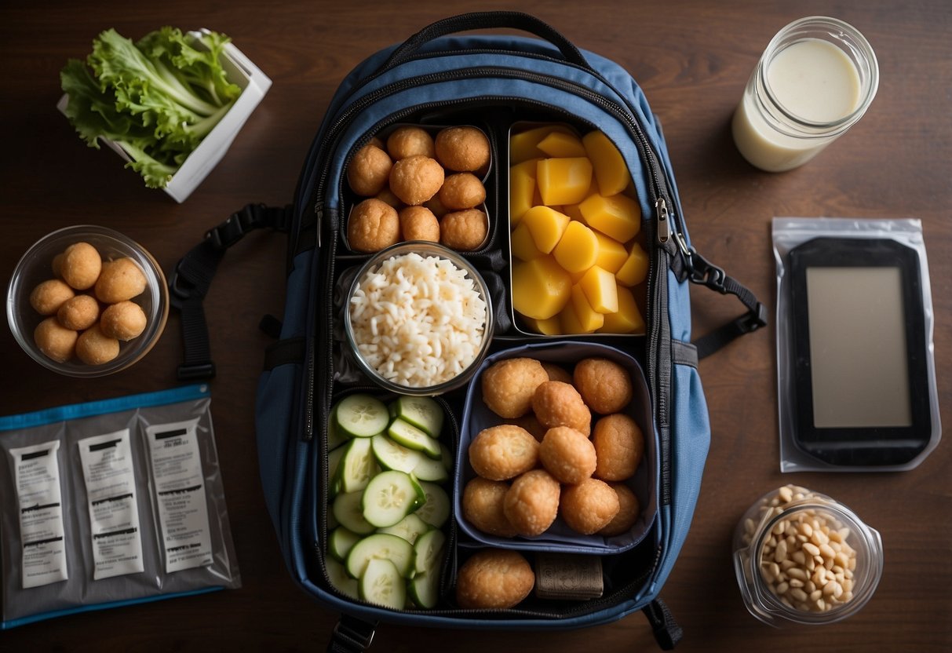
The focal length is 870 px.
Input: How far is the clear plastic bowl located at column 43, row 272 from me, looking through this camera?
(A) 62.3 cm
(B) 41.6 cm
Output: A
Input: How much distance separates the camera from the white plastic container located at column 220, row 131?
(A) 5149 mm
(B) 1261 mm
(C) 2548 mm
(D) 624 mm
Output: D
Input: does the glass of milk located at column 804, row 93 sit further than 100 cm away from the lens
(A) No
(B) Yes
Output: A
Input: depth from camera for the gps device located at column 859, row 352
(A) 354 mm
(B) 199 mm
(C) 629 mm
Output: C
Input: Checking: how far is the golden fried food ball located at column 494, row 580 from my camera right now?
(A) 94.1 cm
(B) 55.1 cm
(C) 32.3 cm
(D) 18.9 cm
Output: B
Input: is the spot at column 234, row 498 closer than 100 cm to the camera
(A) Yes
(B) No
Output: A
